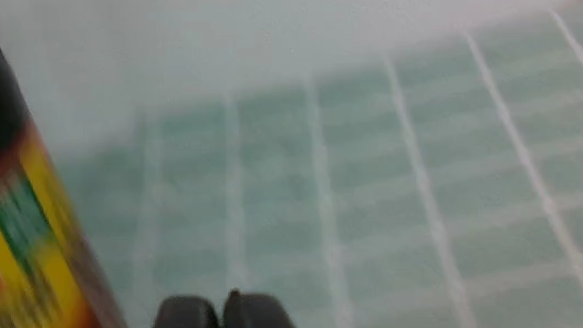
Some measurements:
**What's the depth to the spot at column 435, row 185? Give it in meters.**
0.493 meters.

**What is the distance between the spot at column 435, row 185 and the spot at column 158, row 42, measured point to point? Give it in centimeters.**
18.9 centimeters.

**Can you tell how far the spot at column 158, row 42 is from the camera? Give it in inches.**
22.9 inches.

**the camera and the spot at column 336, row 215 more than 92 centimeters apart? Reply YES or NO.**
NO.

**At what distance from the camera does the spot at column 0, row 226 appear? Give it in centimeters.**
25.7 centimeters.

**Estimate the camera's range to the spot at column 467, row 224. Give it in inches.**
18.2 inches.

